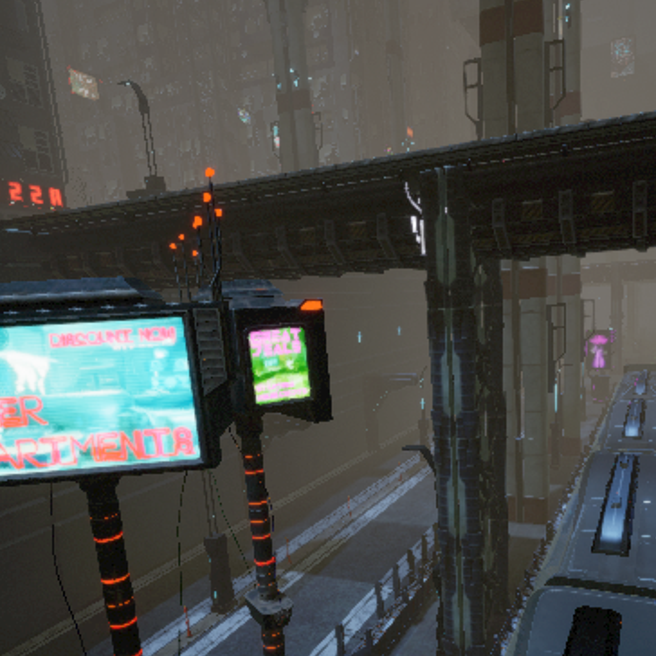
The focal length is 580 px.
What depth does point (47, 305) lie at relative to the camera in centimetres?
579

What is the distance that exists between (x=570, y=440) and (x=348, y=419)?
13008 millimetres

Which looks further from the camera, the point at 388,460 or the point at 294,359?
the point at 388,460

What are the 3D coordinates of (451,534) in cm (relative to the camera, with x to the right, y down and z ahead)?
(301, 504, 1320)

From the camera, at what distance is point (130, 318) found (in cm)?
545

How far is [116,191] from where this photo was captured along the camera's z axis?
72565 millimetres

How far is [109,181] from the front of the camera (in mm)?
72871

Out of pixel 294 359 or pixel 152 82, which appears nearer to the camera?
pixel 294 359

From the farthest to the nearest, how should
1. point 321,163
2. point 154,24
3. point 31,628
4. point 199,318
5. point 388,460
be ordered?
point 154,24, point 321,163, point 388,460, point 31,628, point 199,318

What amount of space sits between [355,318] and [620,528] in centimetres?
2716

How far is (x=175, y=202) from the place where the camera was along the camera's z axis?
1632 cm

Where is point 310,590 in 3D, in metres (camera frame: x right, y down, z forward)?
(-0.56, 8.79, 18.44)

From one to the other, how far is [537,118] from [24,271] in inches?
685

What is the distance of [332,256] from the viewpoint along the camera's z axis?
46.9ft

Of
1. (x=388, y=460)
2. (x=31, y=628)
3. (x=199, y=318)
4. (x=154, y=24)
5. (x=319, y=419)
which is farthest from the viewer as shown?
(x=154, y=24)

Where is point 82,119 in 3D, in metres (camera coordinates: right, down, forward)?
(-27.28, -22.88, 75.38)

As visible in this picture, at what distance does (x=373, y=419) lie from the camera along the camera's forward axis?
36065 millimetres

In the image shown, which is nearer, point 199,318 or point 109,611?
point 199,318

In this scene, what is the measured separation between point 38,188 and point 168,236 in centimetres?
1863

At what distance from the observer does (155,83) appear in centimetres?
7000

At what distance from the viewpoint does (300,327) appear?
717 centimetres

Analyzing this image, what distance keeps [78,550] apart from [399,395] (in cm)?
2540

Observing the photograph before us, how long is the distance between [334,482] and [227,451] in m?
7.38
